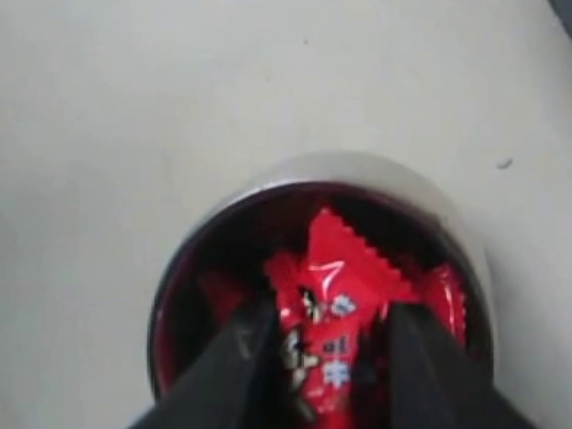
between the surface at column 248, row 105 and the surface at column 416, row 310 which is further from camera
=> The surface at column 248, row 105
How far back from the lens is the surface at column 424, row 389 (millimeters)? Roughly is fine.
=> 90 millimetres
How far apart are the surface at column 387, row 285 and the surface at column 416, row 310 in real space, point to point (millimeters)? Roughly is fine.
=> 15 millimetres
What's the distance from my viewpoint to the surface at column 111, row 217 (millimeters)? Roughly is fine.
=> 226 millimetres
